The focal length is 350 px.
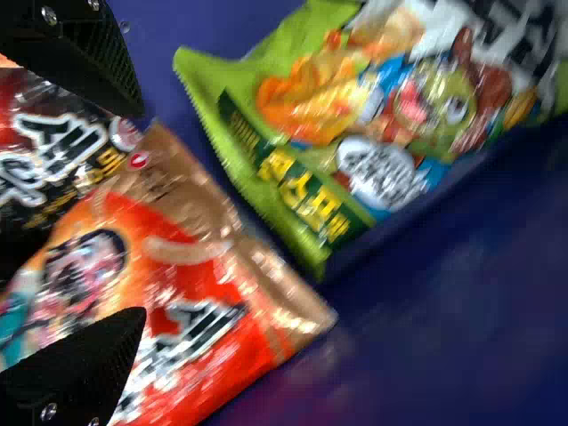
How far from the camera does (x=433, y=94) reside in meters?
0.18

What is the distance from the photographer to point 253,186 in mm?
223

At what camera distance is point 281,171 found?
0.20 metres

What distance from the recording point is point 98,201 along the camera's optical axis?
8.44 inches

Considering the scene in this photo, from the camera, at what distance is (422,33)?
0.18 metres

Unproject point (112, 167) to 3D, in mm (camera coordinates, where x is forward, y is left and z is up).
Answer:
(243, 118, 32)

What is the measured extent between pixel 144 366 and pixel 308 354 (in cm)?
8.6

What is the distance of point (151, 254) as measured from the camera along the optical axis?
197 mm

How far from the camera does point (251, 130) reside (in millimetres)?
200

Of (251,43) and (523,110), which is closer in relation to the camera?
(523,110)

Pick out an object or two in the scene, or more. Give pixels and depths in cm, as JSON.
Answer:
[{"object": "green snack bag", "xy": [355, 133], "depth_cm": 19.5}, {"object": "orange-brown snack bag", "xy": [204, 311], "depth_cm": 18.9}]

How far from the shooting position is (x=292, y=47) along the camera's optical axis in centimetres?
22.2

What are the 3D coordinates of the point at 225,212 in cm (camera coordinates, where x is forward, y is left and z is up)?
(21.0, 3.5, 0.1)

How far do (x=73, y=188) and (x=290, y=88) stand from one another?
16.2 centimetres

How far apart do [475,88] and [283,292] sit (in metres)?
0.15

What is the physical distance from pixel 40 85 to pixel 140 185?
9.1 cm
